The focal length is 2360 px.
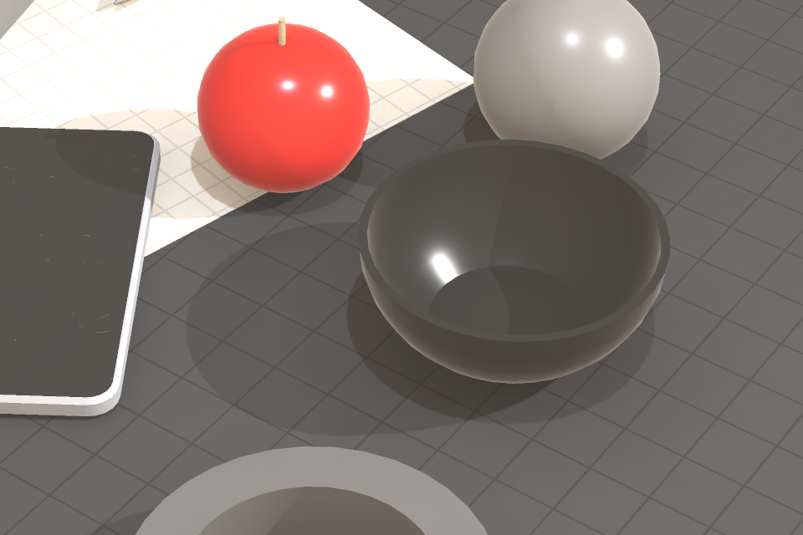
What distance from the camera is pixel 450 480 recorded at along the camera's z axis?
2.425ft

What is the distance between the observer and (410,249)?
31.39 inches

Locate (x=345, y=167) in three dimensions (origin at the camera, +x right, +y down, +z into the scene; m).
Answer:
(-0.020, -0.036, 0.856)

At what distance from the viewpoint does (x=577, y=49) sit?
0.812 metres

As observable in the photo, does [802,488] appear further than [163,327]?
No

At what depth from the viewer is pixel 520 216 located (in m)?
0.811

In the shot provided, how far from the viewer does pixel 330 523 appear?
2.341 ft

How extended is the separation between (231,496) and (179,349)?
3.74 inches

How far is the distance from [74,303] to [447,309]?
0.125 meters

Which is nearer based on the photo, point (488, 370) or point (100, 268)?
point (488, 370)

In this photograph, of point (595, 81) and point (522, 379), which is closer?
point (522, 379)

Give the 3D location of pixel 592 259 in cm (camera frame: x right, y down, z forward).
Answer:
(6.5, -0.3, 80.1)

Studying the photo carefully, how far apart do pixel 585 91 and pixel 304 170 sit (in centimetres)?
10.1

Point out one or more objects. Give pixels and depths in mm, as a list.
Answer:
- ball [567,73]: 812 mm

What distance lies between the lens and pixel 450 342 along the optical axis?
2.412 ft

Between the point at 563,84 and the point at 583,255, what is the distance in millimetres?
60

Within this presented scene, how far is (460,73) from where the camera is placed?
0.900 meters

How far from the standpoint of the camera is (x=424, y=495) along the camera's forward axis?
0.701 metres
